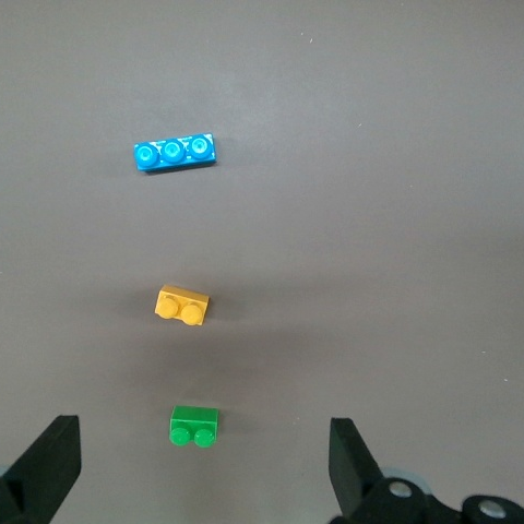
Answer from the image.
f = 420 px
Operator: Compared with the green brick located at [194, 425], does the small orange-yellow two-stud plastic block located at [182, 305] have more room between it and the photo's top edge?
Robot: no
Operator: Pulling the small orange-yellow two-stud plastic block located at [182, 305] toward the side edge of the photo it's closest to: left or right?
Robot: left
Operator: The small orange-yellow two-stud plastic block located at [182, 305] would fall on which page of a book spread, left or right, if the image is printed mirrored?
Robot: right
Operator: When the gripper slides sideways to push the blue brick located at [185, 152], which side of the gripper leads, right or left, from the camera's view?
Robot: left
